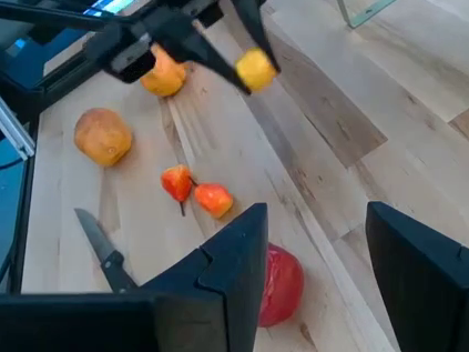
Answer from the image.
How much farther forward along the tool axis is the red fruit at [283, 292] than the fingertips? A rough figure will do.

It's 87 millimeters.

Exercise: find the lateral displacement from the fingertips to the red fruit at [283, 292]. A rough figure will do.

14 millimeters to the left, approximately.

How far would the fingers have to move in a straight line to touch the black-handled knife? A rough figure will do.

312 millimeters from the fingertips.

